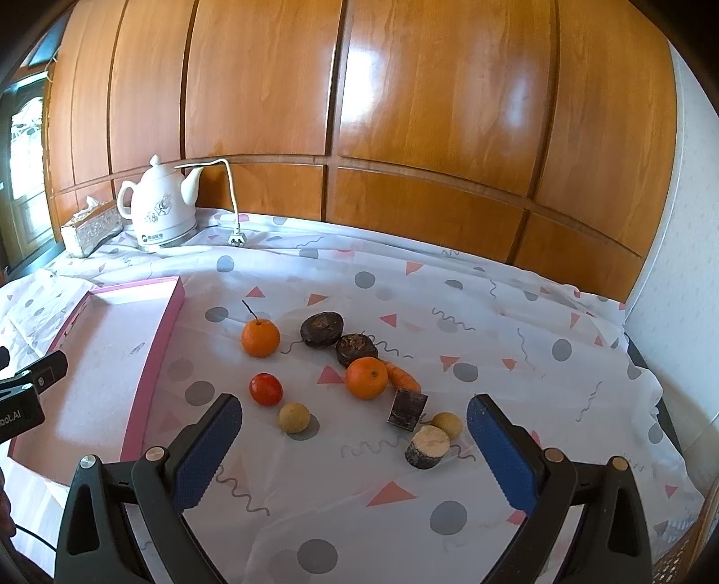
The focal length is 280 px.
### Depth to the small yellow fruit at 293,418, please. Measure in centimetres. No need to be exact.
~21 centimetres

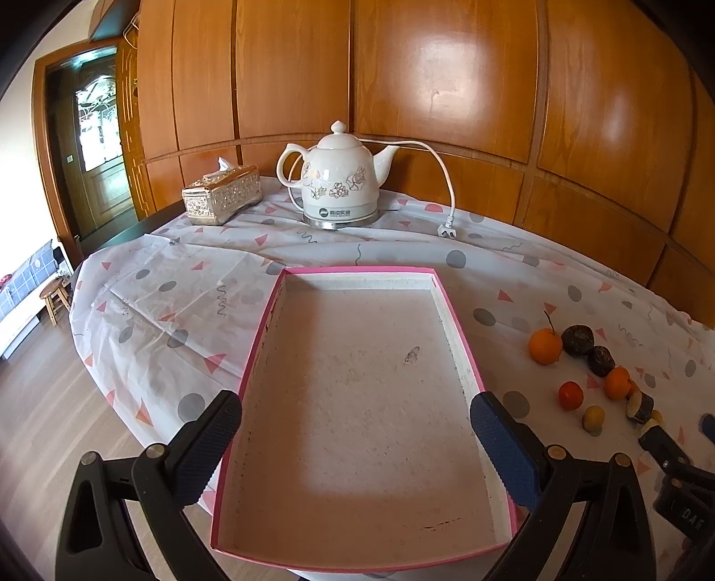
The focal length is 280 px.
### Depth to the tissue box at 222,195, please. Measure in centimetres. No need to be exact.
~50 centimetres

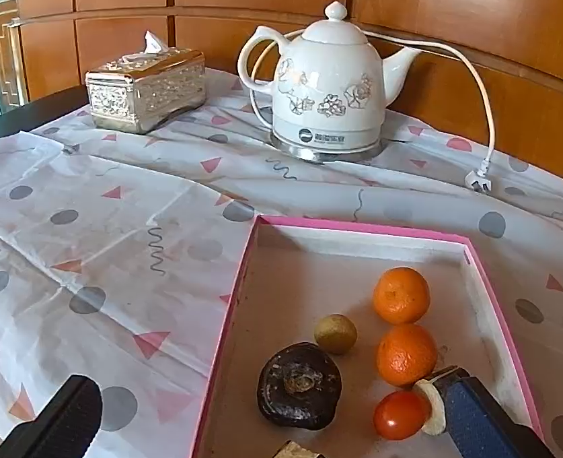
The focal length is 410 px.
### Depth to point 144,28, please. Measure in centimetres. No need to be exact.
~78 centimetres

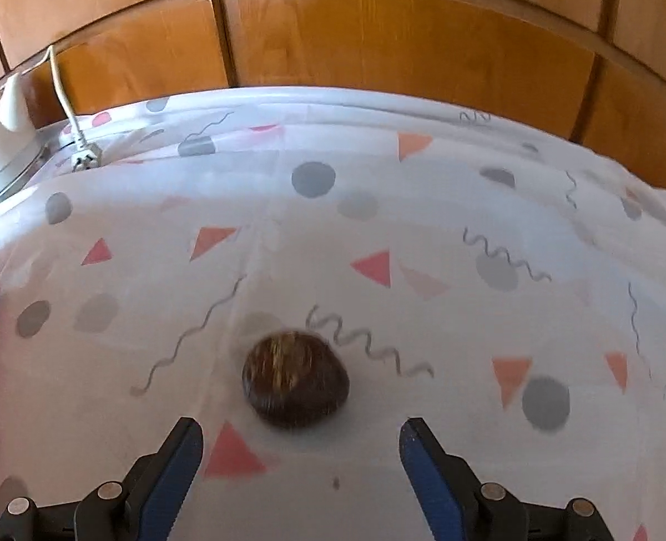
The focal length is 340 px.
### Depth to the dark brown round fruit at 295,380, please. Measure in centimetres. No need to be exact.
~12 centimetres

